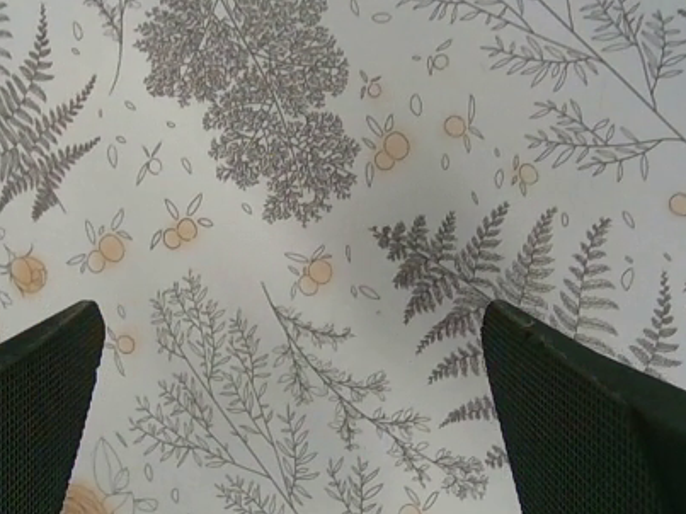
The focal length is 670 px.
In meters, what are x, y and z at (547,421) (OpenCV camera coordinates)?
(0.034, 0.028, 0.116)

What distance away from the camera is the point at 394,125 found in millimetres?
270

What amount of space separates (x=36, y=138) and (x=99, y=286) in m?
0.074

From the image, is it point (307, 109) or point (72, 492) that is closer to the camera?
point (307, 109)

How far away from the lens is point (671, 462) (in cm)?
7.8

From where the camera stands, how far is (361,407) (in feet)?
0.908

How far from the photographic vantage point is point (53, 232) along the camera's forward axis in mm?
295

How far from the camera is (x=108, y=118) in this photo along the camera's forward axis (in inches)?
11.37

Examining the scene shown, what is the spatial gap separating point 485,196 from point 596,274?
5.1 centimetres

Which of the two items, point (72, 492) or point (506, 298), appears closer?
point (506, 298)

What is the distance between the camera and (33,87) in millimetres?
294

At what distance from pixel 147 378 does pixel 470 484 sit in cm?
14.2

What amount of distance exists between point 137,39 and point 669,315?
0.244 metres

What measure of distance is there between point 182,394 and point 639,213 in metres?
0.198

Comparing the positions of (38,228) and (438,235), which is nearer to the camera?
(438,235)

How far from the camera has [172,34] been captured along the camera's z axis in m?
0.283

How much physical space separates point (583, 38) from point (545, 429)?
0.623 ft

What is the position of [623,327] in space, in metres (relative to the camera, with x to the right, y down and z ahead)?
(0.106, 0.026, 0.260)

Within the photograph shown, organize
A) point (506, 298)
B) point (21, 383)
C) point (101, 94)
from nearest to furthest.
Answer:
point (21, 383) < point (506, 298) < point (101, 94)

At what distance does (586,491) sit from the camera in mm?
100

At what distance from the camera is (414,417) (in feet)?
0.898

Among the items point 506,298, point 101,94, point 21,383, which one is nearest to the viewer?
point 21,383

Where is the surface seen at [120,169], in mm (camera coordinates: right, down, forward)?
(-99, -39, 289)
